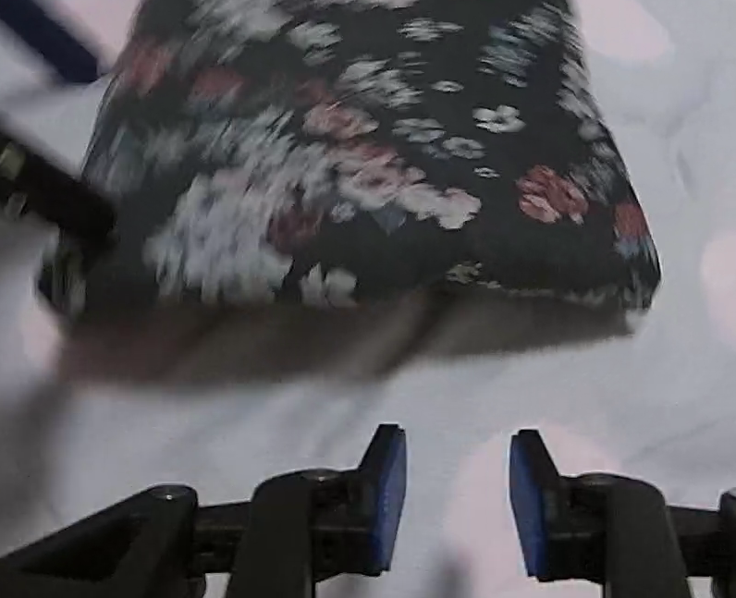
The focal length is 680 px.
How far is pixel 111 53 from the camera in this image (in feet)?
1.015

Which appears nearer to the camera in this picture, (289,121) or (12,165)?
(12,165)

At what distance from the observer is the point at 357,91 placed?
9.46 inches

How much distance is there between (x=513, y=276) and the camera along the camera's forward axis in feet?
0.736

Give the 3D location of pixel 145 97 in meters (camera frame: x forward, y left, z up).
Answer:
(0.252, 0.087, 0.076)

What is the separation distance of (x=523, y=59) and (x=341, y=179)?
0.101m

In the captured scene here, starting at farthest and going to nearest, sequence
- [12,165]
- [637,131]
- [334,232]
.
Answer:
[637,131]
[334,232]
[12,165]

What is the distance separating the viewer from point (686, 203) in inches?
11.34

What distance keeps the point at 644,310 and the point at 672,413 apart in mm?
43

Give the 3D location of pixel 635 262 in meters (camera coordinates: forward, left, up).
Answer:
(0.240, -0.097, 0.013)

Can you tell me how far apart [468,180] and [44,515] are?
7.22 inches

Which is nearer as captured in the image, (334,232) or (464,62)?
(334,232)

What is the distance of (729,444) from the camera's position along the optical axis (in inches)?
9.56

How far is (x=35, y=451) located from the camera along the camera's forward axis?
222mm

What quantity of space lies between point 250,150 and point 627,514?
0.587 feet

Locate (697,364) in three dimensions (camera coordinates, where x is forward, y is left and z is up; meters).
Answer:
(0.253, -0.129, -0.027)

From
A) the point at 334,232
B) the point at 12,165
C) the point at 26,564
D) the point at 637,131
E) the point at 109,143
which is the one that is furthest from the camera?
the point at 637,131

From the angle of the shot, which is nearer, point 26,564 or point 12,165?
point 26,564

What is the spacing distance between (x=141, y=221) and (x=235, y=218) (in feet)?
0.111

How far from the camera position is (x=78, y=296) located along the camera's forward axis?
22.0 centimetres

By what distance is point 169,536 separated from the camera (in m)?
0.081

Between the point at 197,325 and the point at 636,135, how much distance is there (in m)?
0.214

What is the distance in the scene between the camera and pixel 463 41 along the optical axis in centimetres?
26.1
